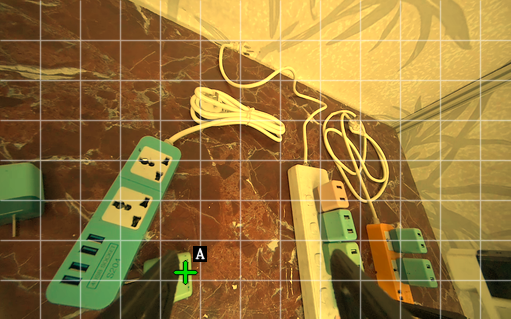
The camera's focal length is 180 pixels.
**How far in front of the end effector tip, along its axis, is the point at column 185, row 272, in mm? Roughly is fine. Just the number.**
61

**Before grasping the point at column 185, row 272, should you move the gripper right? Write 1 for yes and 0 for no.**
0

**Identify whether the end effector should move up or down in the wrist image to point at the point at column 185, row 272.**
down

